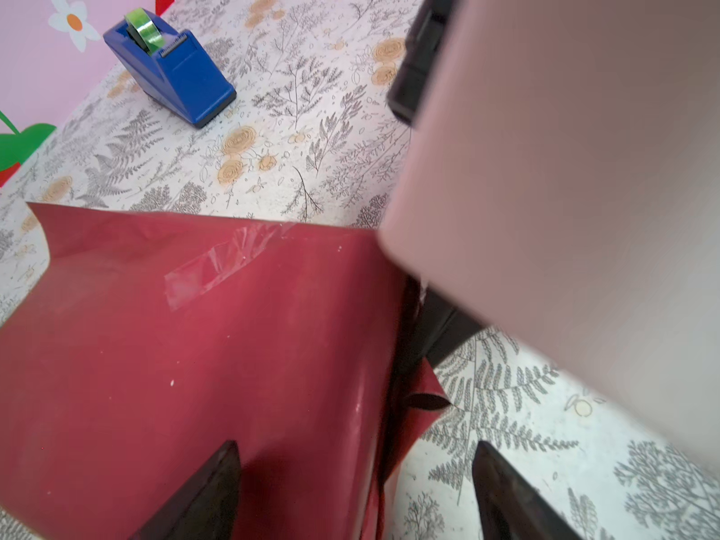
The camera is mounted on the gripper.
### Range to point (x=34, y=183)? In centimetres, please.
The depth is 38.3 cm.

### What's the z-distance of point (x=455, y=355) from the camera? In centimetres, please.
17.2 cm, roughly.

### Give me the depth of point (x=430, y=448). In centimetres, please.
Point (x=430, y=448) sits about 15.3 cm away.

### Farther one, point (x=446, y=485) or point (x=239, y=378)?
I think point (x=446, y=485).

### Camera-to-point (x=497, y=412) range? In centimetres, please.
Point (x=497, y=412) sits about 15.4 cm away.

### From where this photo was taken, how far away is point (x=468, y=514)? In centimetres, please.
Around 13.8 cm.

